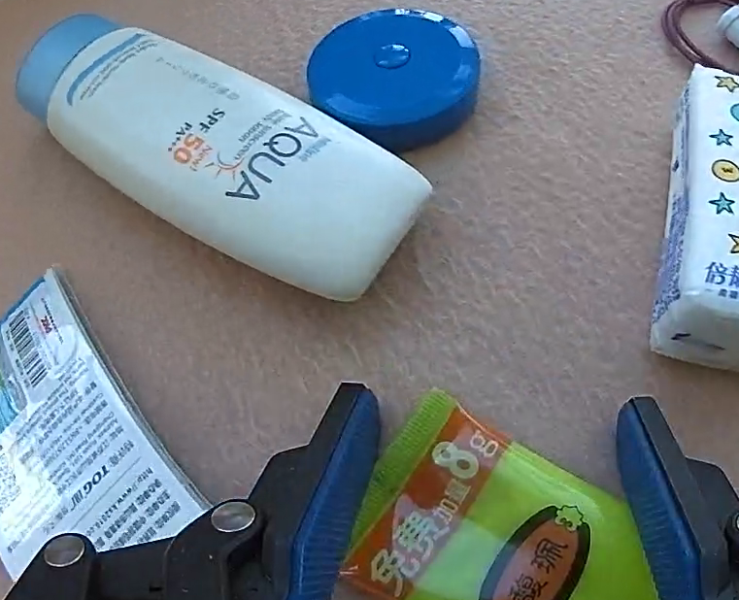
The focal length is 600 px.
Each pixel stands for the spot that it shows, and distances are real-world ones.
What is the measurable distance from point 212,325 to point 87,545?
7.1cm

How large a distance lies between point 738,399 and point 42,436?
6.49 inches

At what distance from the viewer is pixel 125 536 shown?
11.7 cm

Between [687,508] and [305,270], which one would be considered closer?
[687,508]

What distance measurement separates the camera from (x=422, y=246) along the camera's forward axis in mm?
145

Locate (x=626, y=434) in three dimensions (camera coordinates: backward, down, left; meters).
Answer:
(-0.106, 0.027, -0.049)

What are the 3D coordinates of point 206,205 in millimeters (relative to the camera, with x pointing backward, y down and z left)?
(-131, -20, 37)

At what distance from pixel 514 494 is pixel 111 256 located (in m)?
0.121

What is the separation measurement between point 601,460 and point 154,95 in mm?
138

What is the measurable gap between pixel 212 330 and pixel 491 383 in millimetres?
68

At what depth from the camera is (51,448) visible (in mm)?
127

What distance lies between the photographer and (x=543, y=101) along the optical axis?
0.160 m

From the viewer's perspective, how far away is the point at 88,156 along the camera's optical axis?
0.149 metres

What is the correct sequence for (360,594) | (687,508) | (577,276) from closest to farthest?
(687,508) < (360,594) < (577,276)

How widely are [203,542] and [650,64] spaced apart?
0.177m

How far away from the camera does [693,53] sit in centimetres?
15.9

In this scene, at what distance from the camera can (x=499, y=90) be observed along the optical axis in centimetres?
16.4

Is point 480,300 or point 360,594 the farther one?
point 480,300

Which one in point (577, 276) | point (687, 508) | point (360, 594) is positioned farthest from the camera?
point (577, 276)

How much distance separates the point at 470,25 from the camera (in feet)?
0.583

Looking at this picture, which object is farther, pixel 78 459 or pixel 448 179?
pixel 448 179

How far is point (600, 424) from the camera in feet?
0.394

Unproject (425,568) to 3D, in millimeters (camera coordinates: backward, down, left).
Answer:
(-109, 53, -9)
